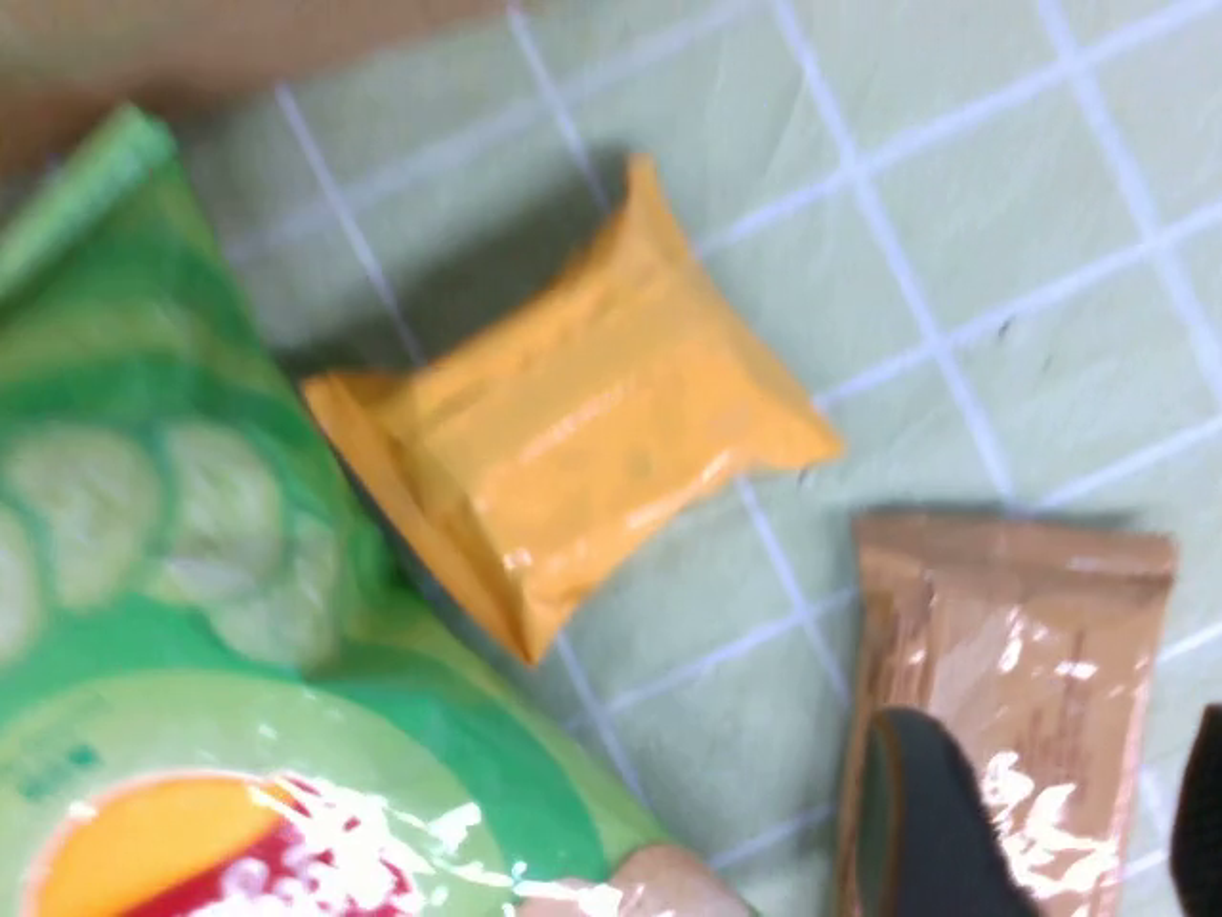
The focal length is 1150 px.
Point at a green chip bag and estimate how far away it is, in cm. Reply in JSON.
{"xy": [197, 564], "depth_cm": 17.7}
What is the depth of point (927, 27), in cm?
23.4
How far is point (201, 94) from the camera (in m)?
0.22
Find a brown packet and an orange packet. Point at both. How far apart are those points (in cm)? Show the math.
Brown packet: pixel (1016, 631), depth: about 22.8 cm
Orange packet: pixel (524, 459), depth: about 21.0 cm
Offset across the image: about 10.1 cm
Depth offset = 22.8 - 21.0 = 1.8 cm
Total distance = sqrt(offset across the image^2 + depth offset^2) = sqrt(10.1^2 + 1.8^2) = 10.3 cm
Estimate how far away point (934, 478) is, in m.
0.24
